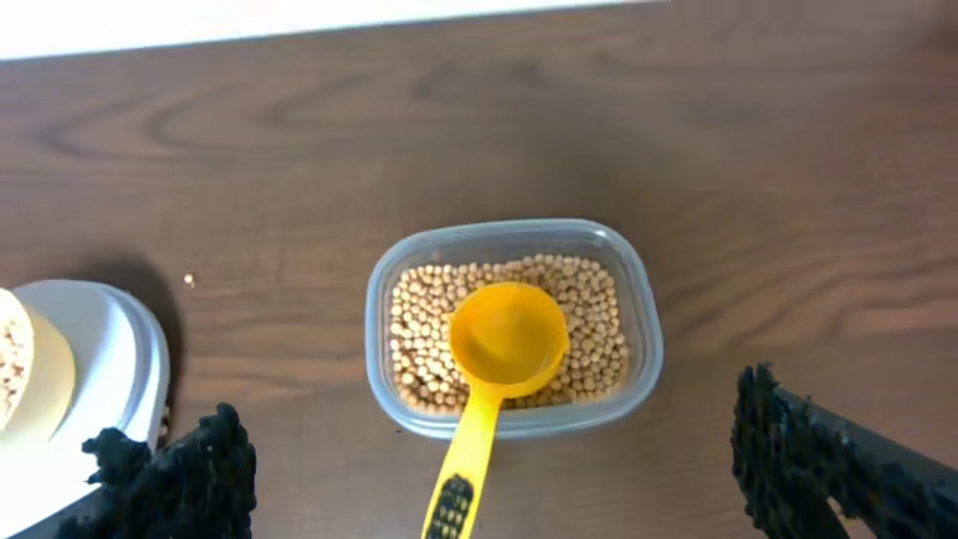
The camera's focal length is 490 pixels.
The yellow scoop near (506, 343) lies roughly 0.18 m from the fingertips.
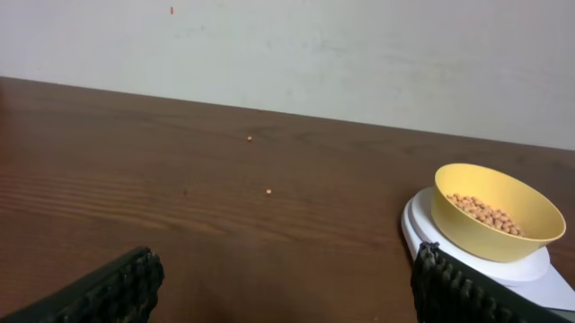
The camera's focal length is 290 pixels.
The bowl near (499, 211) lies roughly 0.34 m from the fingertips.
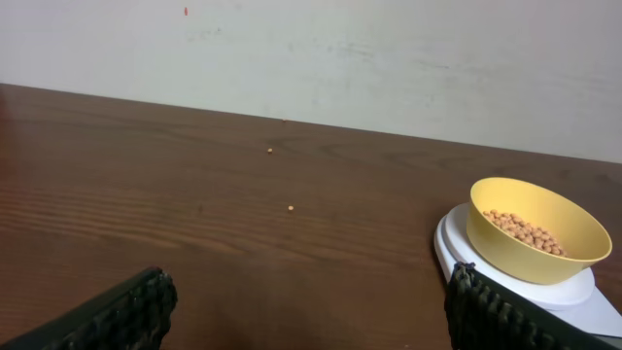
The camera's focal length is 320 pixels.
The bowl near (515, 255) lies roughly 0.25 m from the fingertips.
